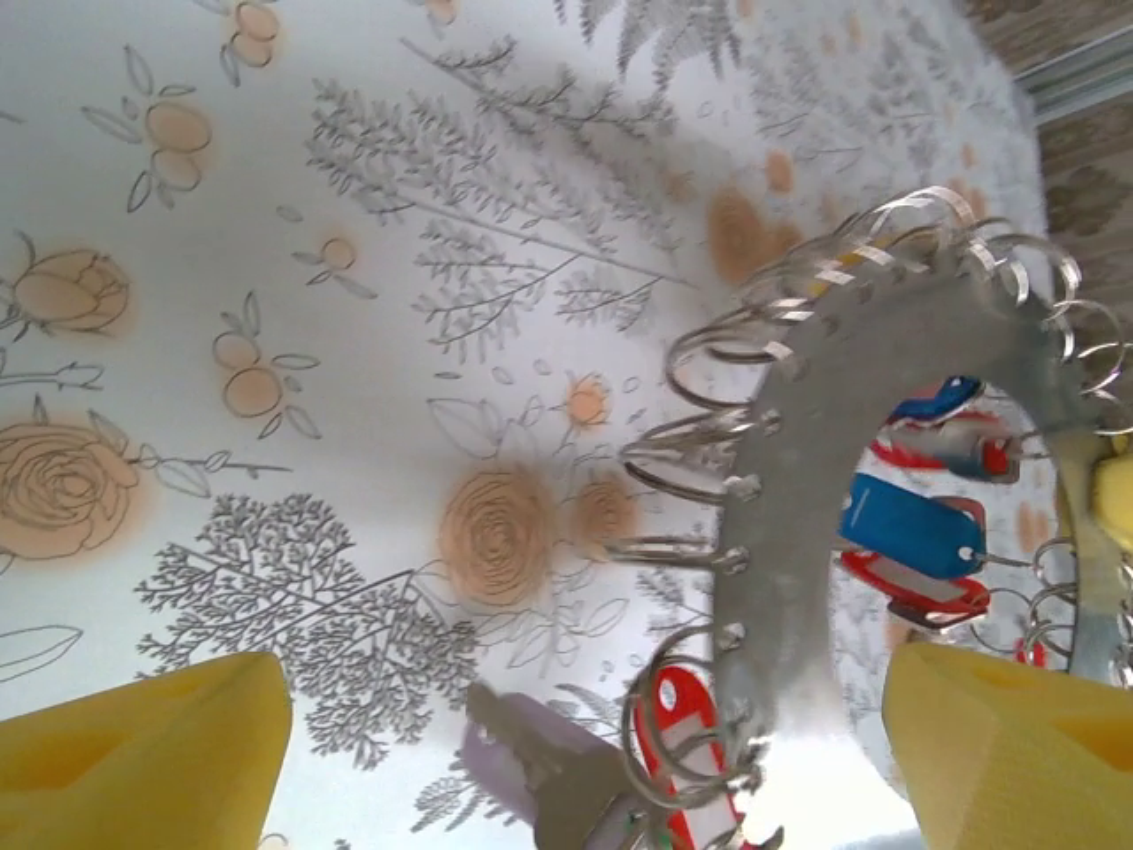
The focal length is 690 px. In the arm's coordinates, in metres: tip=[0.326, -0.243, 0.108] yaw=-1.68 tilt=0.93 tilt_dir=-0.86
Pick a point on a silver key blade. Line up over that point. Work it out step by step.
Silver key blade: pixel (501, 725)
Going straight down, the gripper lands at: (317, 625)
Error right in the picture ≈ 0.054 m
Error up in the picture ≈ -0.031 m
Picture right, in the arm's axes = (cos(yaw), sin(yaw)) = (cos(-1.68), sin(-1.68)) = (-0.109, -0.994)
Picture up, in the arm's axes = (-sin(yaw), cos(yaw)) = (0.994, -0.109)
Move = error right * picture right + error up * picture up = 0.054 * (-0.109, -0.994) + (-0.031) * (0.994, -0.109) = (-0.037, -0.050) m
New position = tip + move = (0.326, -0.243) + (-0.037, -0.050) = (0.289, -0.293) m
Distance to move = sqrt((-0.037)^2 + (-0.050)^2) = 0.062 m
Lined up before the move (within 0.02 m)? 0.062 >= 0.02, so no
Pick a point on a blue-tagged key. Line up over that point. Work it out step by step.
Blue-tagged key: pixel (926, 535)
Going straight down, the gripper lands at: (317, 625)
Error right in the picture ≈ 0.098 m
Error up in the picture ≈ 0.020 m
Picture right, in the arm's axes = (cos(yaw), sin(yaw)) = (cos(-1.68), sin(-1.68)) = (-0.109, -0.994)
Picture up, in the arm's axes = (-sin(yaw), cos(yaw)) = (0.994, -0.109)
Move = error right * picture right + error up * picture up = 0.098 * (-0.109, -0.994) + 0.020 * (0.994, -0.109) = (0.009, -0.100) m
New position = tip + move = (0.326, -0.243) + (0.009, -0.100) = (0.335, -0.343) m
Distance to move = sqrt(0.009^2 + (-0.100)^2) = 0.100 m
Lined up before the move (within 0.02 m)? 0.100 >= 0.02, so no
